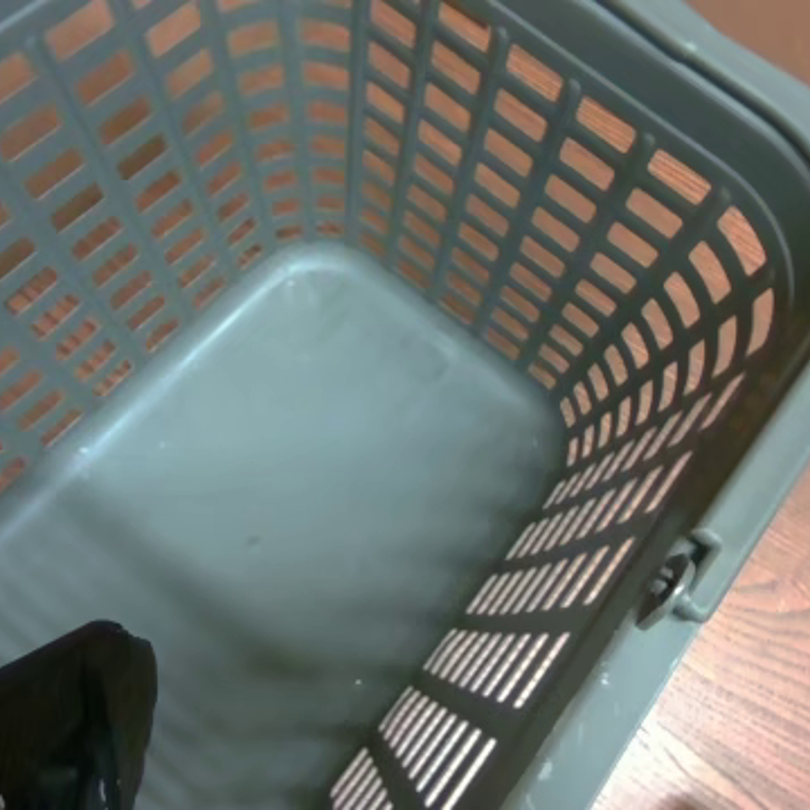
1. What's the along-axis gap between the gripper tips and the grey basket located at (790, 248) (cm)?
17.3 cm
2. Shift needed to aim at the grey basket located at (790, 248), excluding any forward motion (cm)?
right by 10.1 cm and up by 1.2 cm
